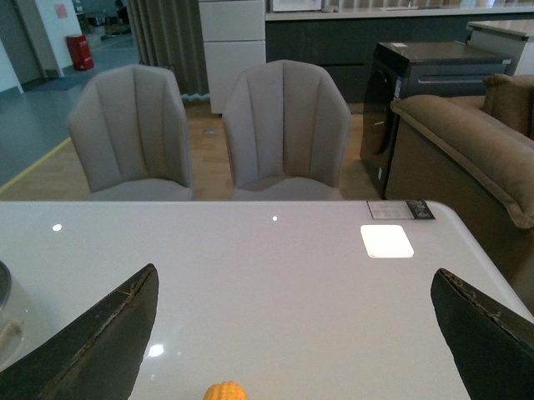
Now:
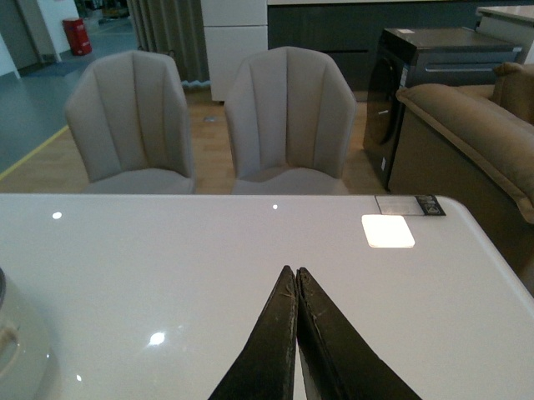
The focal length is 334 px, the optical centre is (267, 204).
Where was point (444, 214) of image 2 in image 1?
[433, 218]
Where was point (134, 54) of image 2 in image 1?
[135, 68]
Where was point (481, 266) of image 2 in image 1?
[470, 267]
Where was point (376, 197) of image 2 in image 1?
[368, 203]
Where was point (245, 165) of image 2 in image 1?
[243, 175]
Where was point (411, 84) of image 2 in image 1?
[405, 95]
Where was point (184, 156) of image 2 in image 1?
[183, 166]
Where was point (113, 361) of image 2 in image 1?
hidden
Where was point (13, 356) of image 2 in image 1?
[18, 349]
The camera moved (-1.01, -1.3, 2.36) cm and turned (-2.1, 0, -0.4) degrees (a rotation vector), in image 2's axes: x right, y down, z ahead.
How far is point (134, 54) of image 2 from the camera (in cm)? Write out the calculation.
Same point in image 1: (135, 68)
Lens distortion: small
Corrected for the turn = (135, 68) rotated by (2.1, 0, 0.4) degrees = (134, 53)
Shift in y = 53 - 54 = -1 px, too small to triangulate
Estimated depth ≈ 112.3 cm
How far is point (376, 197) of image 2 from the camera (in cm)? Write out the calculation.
Same point in image 1: (368, 203)
Lens distortion: small
Corrected for the turn = (368, 203) rotated by (2.1, 0, 0.4) degrees = (368, 191)
Shift in x = 368 - 376 = -8 px, too small to triangulate
Estimated depth ≈ 76.7 cm
